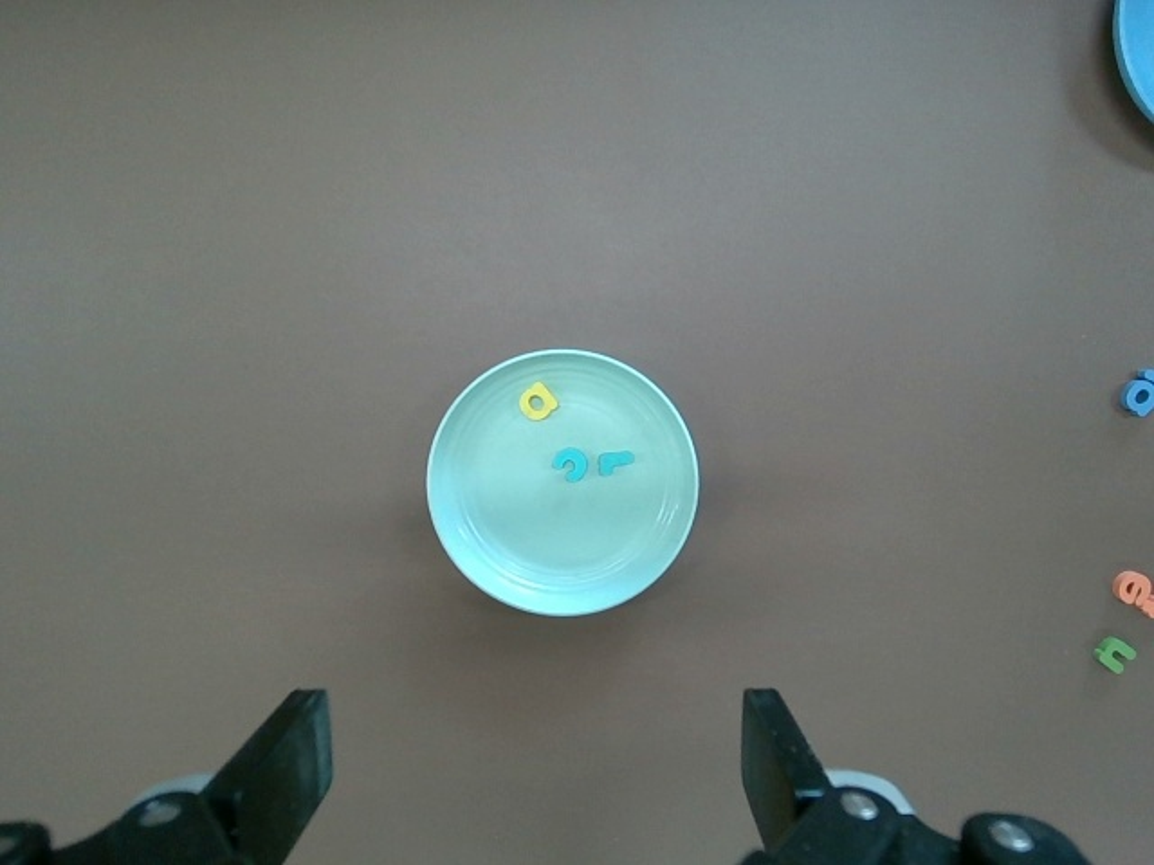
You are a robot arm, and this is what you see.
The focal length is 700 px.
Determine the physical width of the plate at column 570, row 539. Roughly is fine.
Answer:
20 cm
